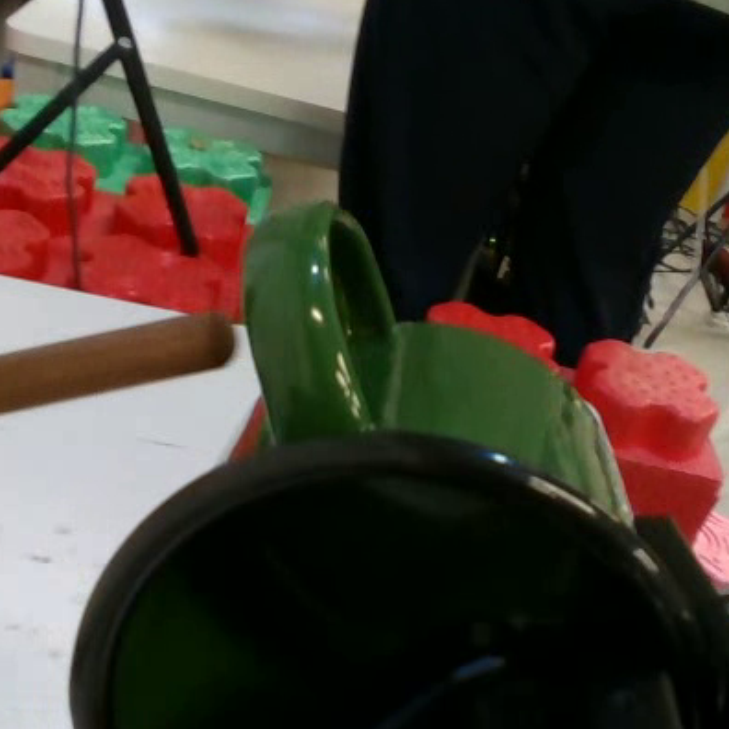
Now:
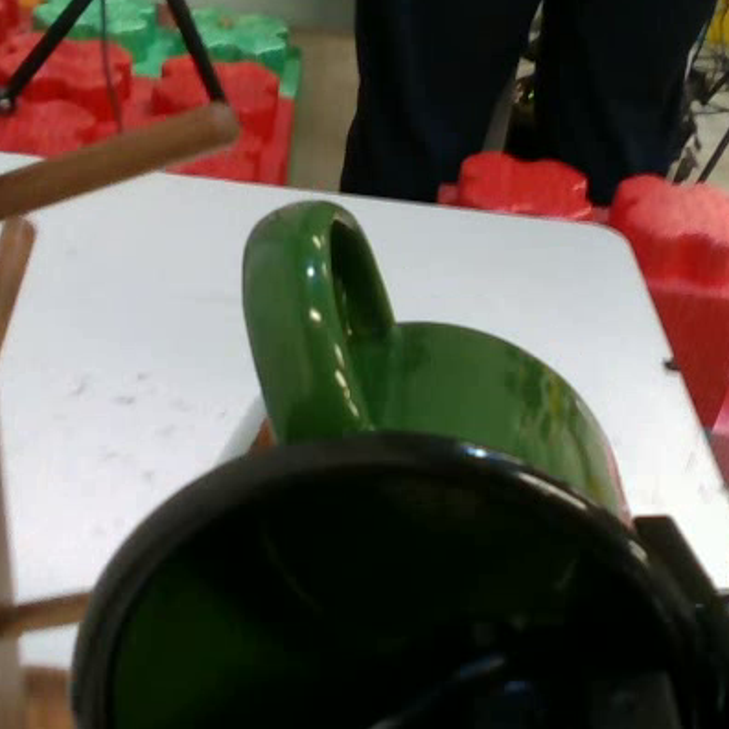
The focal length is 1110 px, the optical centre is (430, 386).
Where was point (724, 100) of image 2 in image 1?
[676, 261]
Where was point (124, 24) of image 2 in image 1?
[92, 137]
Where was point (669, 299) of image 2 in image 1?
[631, 469]
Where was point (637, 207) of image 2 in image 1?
[604, 372]
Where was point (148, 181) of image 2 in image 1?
[98, 305]
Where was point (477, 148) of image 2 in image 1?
[447, 296]
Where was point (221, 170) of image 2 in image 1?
[178, 298]
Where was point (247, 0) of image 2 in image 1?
[221, 126]
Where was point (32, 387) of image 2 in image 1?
out of view
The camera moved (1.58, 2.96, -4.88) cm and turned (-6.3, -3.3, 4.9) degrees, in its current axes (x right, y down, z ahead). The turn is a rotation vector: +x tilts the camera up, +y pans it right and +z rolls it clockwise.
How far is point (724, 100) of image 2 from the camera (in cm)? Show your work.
Match in image 1: (676, 261)
Lens distortion: small
Corrected for the turn = (676, 261) rotated by (6.3, 3.3, -4.9) degrees = (732, 108)
Shift in x = 732 - 724 = 8 px, too small to triangulate
Depth: about 284.2 cm
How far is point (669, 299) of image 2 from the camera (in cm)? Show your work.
Match in image 1: (631, 469)
Lens distortion: small
Corrected for the turn = (631, 469) rotated by (6.3, 3.3, -4.9) degrees = (699, 327)
Shift in x = 699 - 669 = 30 px
Pixels from centre = 699 - 430 = 269 px
Depth = (focal length * move right - pixels from centre * move ahead) / shift = (1110 * 1.58 - 269 * (-4.88)) / 30 = (1753.8 - (-1312.72)) / 30 = 3066.52 / 30 = 102.2 cm
